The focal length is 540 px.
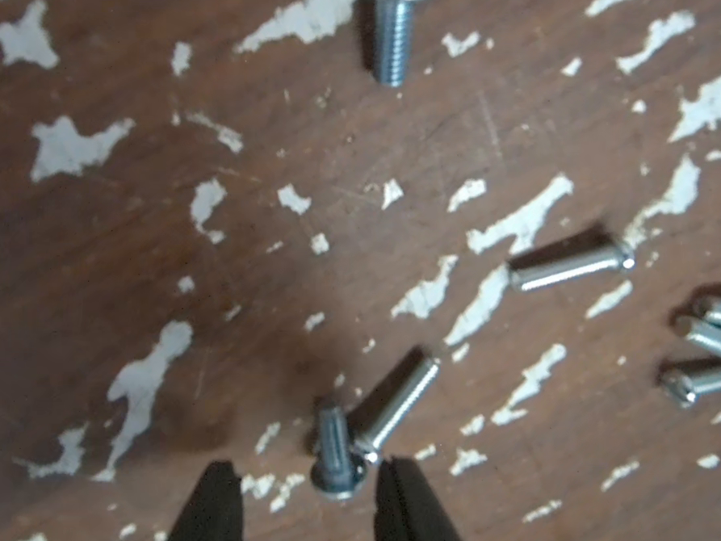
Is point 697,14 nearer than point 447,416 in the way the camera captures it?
Yes

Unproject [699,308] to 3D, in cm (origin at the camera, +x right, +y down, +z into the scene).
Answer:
(7.3, 0.6, 13.0)

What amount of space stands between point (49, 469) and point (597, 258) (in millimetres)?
107

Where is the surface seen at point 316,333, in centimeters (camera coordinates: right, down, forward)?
(-0.8, 1.0, 10.3)

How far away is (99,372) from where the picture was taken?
3.65 inches

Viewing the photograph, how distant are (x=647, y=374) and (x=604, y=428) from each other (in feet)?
0.05

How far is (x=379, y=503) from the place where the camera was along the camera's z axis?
0.349 ft

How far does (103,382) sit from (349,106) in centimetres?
6.1

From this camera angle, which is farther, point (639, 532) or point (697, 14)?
point (639, 532)

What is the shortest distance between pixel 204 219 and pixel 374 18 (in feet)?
0.13

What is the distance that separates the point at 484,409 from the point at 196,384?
62 mm

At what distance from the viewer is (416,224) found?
0.325ft

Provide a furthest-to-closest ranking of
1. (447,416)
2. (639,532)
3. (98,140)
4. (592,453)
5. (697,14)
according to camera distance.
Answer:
(639,532)
(592,453)
(447,416)
(697,14)
(98,140)

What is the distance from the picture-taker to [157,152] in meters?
0.08

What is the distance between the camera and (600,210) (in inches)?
4.36

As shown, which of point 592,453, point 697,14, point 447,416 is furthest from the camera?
point 592,453

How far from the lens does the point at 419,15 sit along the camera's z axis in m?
0.08

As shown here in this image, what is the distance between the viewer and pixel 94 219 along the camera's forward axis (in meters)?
0.08

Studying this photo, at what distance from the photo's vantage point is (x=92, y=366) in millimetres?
92

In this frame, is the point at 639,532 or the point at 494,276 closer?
the point at 494,276

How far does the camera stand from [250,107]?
7.9 centimetres

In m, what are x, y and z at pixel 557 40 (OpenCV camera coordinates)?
(0.033, -0.036, 0.091)

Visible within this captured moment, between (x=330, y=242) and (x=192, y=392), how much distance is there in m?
0.04
